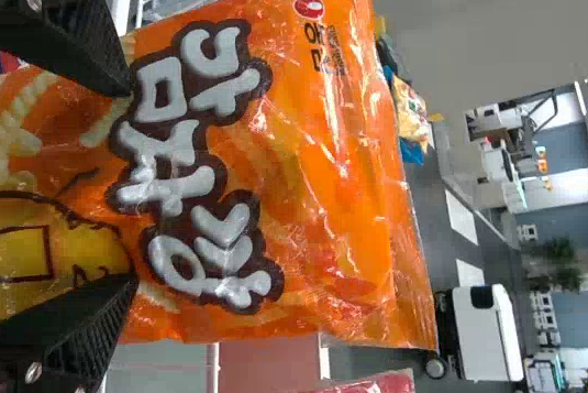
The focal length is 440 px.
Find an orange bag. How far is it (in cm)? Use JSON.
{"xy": [321, 163], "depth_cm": 14.7}
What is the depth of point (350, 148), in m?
0.154
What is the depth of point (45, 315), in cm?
12.8
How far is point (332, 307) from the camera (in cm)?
14.8
